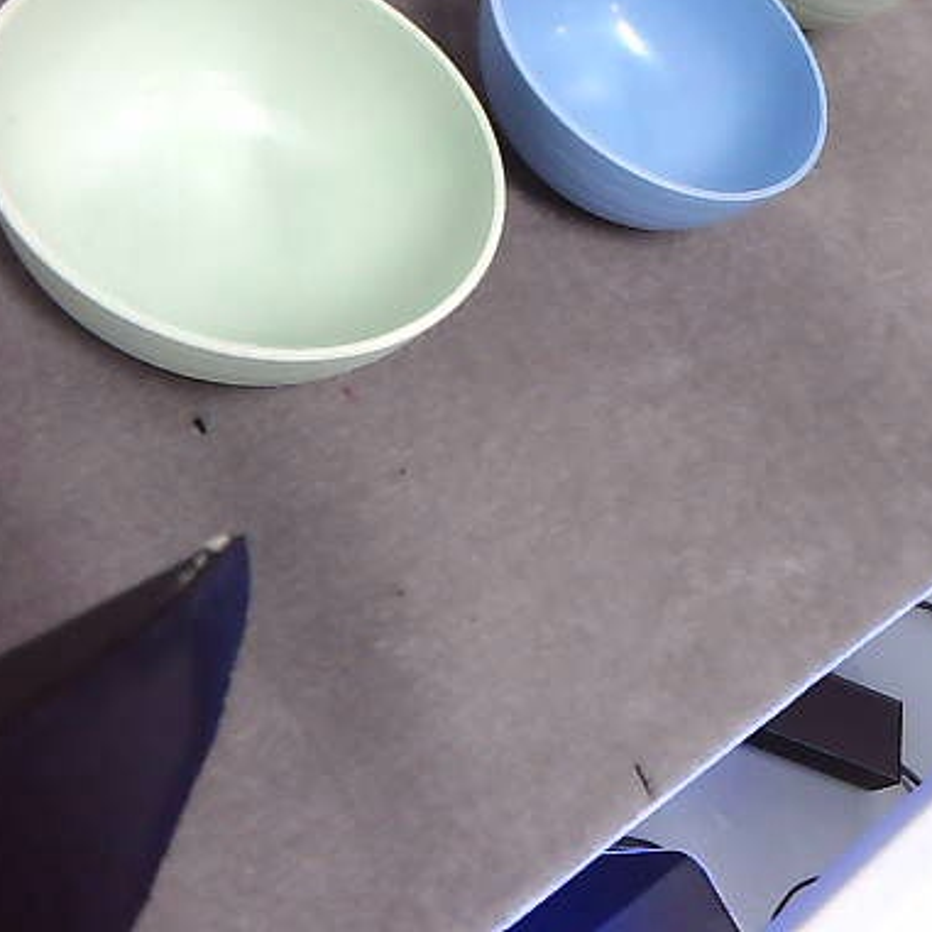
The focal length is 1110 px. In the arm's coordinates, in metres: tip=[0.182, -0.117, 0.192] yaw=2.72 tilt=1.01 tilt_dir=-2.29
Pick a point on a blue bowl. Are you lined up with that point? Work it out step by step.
Blue bowl: pixel (654, 57)
Where the gripper would land if lowered straight down: (295, 872)
Error right in the picture ≈ 0.095 m
Error up in the picture ≈ 0.311 m
Picture right, in the arm's axes = (cos(yaw), sin(yaw)) = (cos(2.72), sin(2.72)) = (-0.912, 0.409)
Picture up, in the arm's axes = (-sin(yaw), cos(yaw)) = (-0.409, -0.912)
Move = error right × picture right + error up × picture up = 0.095 × (-0.912, 0.409) + 0.311 × (-0.409, -0.912) = (-0.214, -0.245) m
New position = tip + move = (0.182, -0.117) + (-0.214, -0.245) = (-0.032, -0.362) m
Length of the move = √((-0.214)² + (-0.245)²) = 0.325 m
Lined up (within 0.02 m)? 0.325 ≥ 0.02, so no
